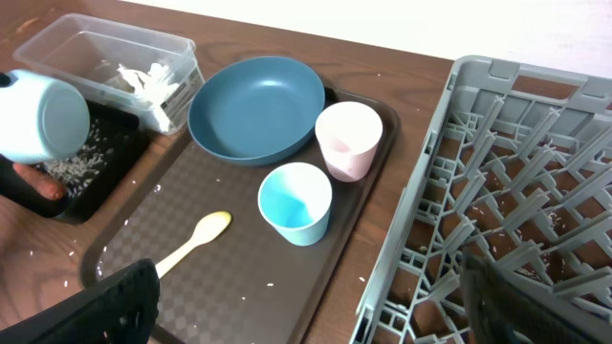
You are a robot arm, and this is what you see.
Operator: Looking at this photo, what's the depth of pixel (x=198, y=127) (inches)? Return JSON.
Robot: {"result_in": 18.0}
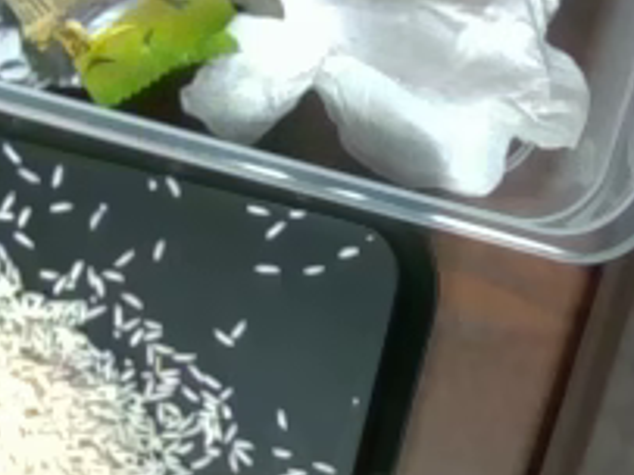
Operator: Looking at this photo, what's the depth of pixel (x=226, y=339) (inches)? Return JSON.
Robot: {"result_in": 12.2}
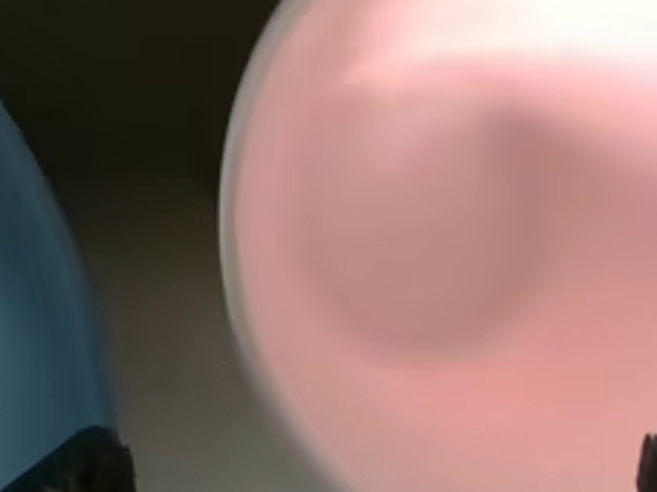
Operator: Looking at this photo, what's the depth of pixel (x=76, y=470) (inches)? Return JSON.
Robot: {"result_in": 3.4}
